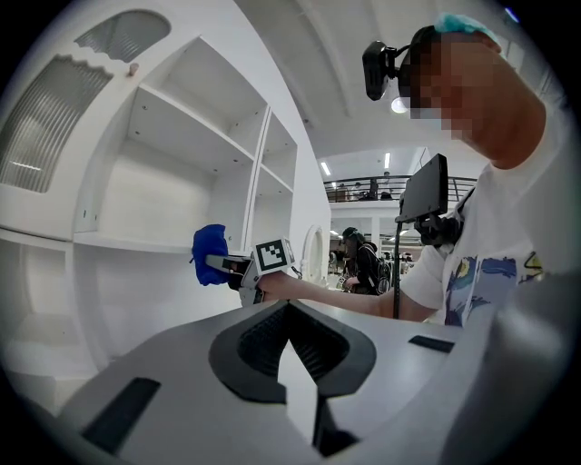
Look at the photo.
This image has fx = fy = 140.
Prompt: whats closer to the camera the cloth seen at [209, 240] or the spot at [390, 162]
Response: cloth seen at [209, 240]

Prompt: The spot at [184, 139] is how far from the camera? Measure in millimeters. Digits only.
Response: 300

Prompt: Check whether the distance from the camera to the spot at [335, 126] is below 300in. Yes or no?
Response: yes

